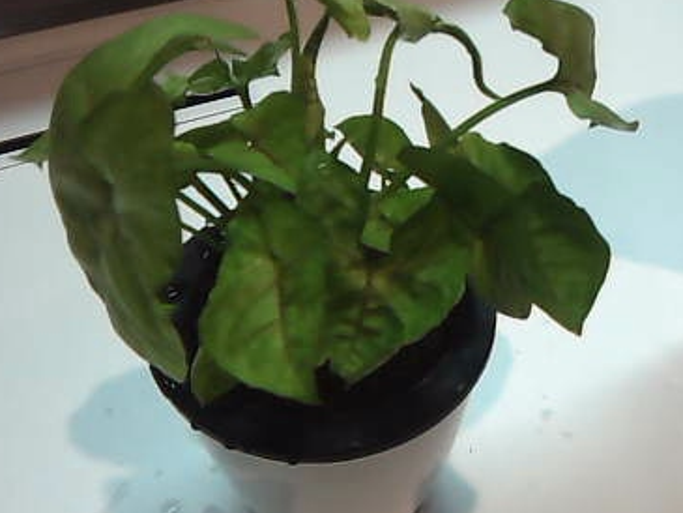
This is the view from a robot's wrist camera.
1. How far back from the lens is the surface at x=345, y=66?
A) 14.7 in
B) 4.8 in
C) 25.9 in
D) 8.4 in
C
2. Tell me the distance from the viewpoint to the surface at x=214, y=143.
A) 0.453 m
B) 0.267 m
B
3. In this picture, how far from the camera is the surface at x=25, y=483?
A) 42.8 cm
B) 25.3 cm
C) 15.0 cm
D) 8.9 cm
A
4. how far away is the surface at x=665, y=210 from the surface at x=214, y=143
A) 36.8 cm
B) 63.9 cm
A
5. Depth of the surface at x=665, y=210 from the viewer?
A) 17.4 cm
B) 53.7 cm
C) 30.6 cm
B
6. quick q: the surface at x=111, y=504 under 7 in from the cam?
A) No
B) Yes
A
